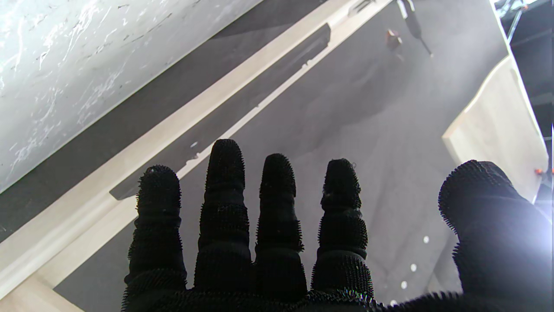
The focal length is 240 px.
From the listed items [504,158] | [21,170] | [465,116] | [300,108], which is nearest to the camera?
[21,170]

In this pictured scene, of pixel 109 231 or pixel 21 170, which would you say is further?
pixel 109 231

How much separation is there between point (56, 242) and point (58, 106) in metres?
0.217

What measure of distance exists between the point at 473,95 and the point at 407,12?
364 mm

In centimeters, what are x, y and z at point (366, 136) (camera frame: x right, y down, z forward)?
(23.8, -5.8, 60.5)

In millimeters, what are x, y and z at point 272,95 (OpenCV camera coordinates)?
(-2, -138, 513)

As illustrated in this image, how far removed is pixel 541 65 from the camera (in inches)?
100.59

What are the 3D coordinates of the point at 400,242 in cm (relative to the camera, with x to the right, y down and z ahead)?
(34.0, 22.5, 63.1)

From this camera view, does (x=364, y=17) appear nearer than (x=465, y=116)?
Yes

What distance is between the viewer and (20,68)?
7.54 inches

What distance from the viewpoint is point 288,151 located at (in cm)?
52.3

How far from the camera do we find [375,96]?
0.620 m

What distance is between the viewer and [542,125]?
94.97 inches

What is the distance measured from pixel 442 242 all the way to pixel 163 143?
2.610ft

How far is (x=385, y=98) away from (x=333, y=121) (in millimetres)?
184

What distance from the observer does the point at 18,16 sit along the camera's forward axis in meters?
0.155

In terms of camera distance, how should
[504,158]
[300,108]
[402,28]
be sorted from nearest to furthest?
[300,108], [402,28], [504,158]

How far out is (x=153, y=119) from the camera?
41.9 centimetres

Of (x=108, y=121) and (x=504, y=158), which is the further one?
(x=504, y=158)

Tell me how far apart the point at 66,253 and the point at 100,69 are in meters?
0.285

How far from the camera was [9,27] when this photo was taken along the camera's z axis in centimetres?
15.7

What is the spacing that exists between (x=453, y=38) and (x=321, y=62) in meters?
0.517

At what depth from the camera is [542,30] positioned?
2.629 meters
